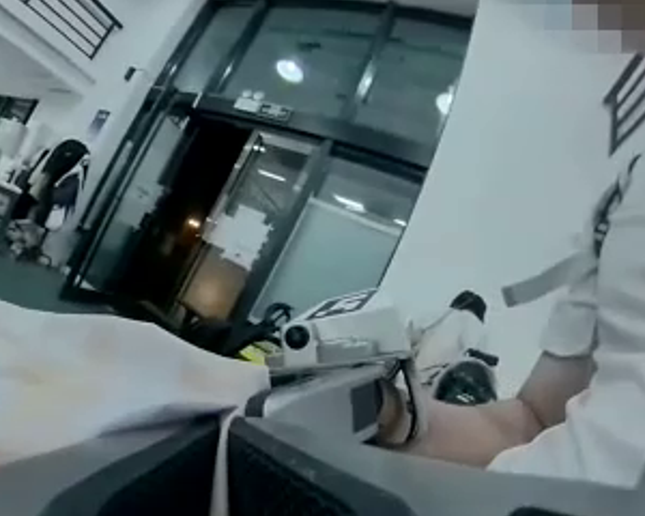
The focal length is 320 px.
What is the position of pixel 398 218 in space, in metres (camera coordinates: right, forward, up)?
(0.648, 2.842, 0.332)

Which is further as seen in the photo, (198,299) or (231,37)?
(231,37)

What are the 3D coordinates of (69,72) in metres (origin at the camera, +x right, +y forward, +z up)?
(-3.169, 3.103, 2.602)

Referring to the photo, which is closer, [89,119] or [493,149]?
[493,149]

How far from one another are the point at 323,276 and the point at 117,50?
13.879 feet

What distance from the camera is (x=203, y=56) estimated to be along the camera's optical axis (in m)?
3.715

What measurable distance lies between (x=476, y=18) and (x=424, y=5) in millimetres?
763

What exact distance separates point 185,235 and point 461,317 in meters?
2.633

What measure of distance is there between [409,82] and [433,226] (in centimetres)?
167.9

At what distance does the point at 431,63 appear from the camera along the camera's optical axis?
315.5 cm

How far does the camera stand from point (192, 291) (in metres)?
2.941

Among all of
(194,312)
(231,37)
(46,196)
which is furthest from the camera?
(231,37)

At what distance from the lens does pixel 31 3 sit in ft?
7.691

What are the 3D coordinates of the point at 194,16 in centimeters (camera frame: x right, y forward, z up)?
(-152.7, 363.8, 338.5)

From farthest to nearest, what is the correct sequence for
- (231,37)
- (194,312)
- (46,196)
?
(231,37) → (46,196) → (194,312)

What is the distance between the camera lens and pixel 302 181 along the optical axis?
9.614ft

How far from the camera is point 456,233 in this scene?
2.349 metres

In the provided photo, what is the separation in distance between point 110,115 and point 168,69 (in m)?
1.026

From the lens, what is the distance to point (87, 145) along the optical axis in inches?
125.06

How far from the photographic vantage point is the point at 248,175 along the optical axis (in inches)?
121.90

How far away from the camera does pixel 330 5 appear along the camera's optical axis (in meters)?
3.541

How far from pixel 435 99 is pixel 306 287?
84.98 inches

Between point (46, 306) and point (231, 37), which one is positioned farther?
point (231, 37)
